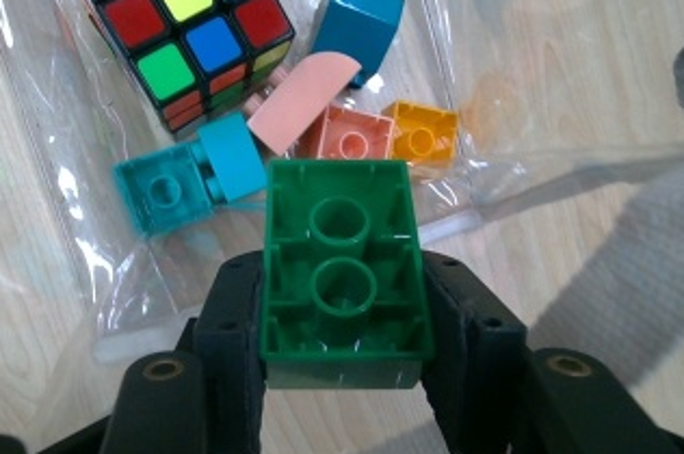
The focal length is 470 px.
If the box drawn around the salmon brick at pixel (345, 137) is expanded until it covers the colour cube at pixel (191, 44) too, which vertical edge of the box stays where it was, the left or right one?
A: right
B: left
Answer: A
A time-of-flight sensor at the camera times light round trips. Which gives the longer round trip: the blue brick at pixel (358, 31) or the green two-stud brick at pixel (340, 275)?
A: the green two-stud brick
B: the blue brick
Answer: B
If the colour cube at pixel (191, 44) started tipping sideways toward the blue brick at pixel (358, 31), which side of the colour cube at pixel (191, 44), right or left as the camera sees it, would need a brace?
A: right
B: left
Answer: A
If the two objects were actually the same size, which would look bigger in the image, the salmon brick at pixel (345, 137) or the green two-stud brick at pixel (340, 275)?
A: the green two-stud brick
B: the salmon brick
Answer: A
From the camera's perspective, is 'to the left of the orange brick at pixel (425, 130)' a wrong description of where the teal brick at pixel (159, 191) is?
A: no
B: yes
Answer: A
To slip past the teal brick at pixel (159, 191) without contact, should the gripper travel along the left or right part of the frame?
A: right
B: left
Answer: A
